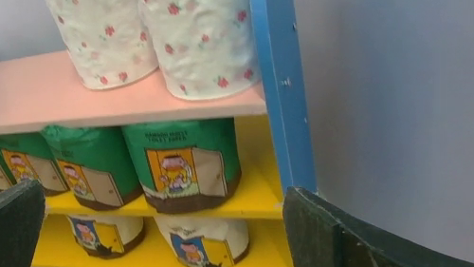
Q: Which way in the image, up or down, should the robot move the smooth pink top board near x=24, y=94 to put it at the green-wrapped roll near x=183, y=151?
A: down
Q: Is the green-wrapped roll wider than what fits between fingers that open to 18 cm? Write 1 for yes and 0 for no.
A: 0
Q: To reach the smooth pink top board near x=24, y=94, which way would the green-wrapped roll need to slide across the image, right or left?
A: left
